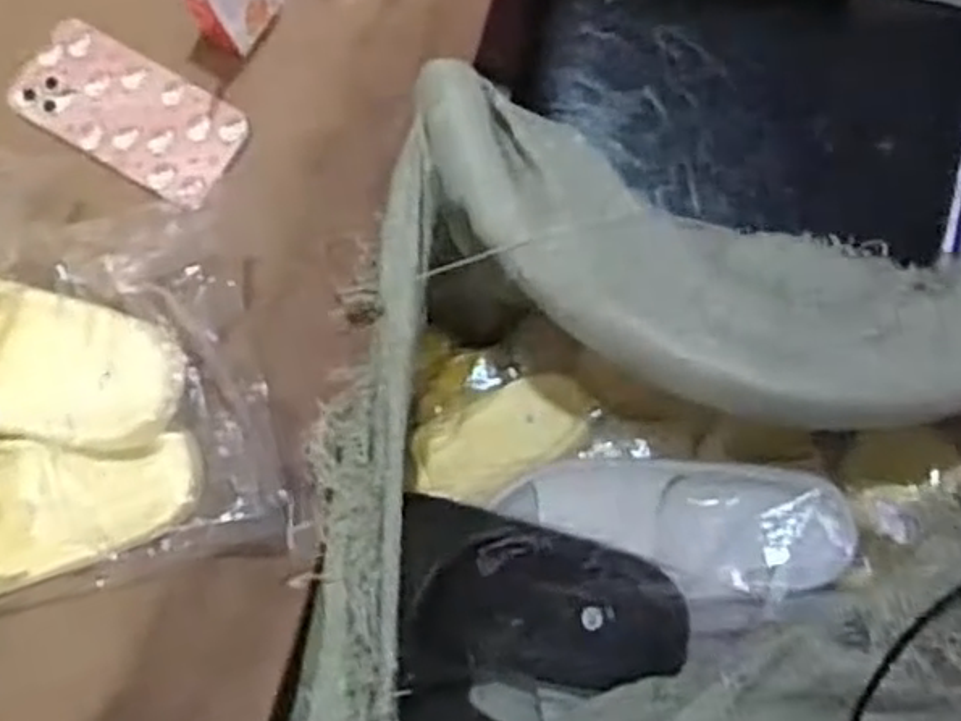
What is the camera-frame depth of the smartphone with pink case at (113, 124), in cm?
74.5
